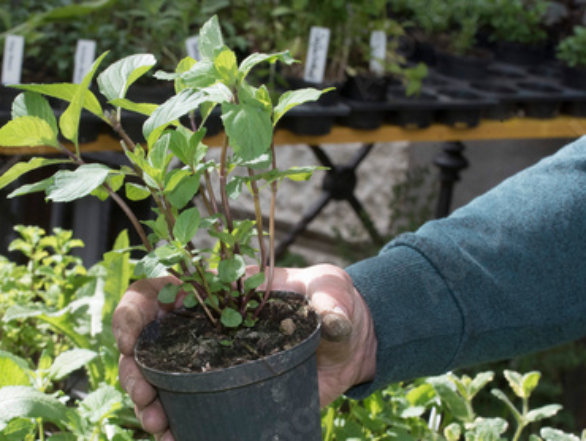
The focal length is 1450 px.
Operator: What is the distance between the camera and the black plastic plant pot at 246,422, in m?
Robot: About 0.885 metres from the camera.
